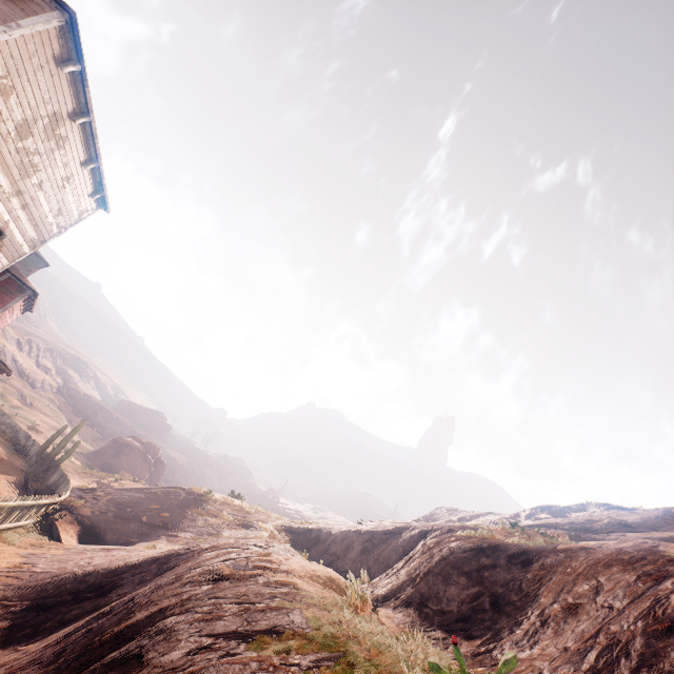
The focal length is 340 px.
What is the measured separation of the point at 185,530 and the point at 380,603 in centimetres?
1137

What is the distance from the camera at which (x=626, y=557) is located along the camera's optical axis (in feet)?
19.4

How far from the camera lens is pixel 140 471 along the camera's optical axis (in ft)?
136

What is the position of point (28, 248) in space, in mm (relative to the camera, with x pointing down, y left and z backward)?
(-3530, 12218, -13367)

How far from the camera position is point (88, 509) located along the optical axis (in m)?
15.7

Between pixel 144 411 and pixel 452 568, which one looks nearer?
pixel 452 568

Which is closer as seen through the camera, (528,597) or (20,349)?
(528,597)

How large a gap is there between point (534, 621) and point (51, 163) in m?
17.7

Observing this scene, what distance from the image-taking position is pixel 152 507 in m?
17.2

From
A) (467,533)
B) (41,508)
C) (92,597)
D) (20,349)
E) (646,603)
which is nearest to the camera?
(646,603)

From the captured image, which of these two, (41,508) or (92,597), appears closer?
(92,597)

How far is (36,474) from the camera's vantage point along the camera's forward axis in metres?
17.3

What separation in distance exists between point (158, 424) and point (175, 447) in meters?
6.87

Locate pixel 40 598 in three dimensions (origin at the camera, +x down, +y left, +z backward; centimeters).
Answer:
(491, 556, -632)

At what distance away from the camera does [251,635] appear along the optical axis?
2.88 m

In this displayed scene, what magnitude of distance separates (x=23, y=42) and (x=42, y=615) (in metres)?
12.6

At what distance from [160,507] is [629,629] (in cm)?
1900

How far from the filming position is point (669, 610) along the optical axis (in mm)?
4109

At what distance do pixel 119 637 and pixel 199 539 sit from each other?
1367 cm

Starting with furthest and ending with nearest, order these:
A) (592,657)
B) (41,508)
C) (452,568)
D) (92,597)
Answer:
(41,508) > (452,568) > (92,597) > (592,657)

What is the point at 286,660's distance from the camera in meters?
2.59

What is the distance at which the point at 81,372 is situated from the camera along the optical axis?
70.4m

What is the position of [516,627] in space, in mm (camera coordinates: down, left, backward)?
(4799, -2970, -5574)
